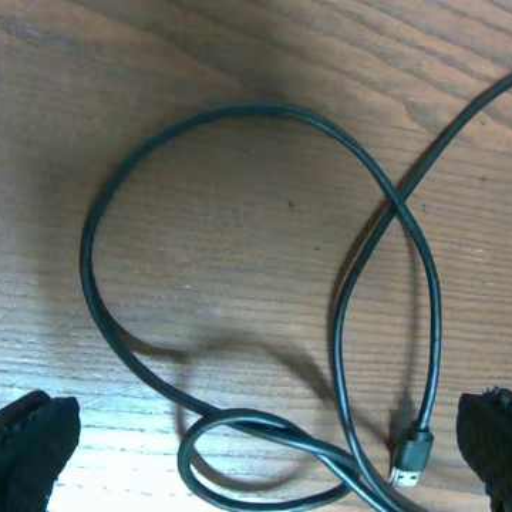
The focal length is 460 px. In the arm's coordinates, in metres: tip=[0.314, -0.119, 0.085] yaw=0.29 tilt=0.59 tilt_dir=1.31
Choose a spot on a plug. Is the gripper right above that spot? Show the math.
Plug: at (413, 448)
Spot straight below the gripper: (186, 348)
Gap right in the picture ≈ 0.102 m
Gap up in the picture ≈ -0.048 m
Picture right, in the arm's axes = (cos(yaw), sin(yaw)) = (cos(0.29), sin(0.29)) = (0.958, 0.286)
Picture up, in the arm's axes = (-sin(yaw), cos(yaw)) = (-0.286, 0.958)
Move = gap right * picture right + gap up * picture up = 0.102 * (0.958, 0.286) + (-0.048) * (-0.286, 0.958) = (0.111, -0.017) m
New position = tip + move = (0.314, -0.119) + (0.111, -0.017) = (0.425, -0.136) m
Distance to move = sqrt(0.111^2 + (-0.017)^2) = 0.112 m
Lined up (within 0.02 m)? 0.112 >= 0.02, so no
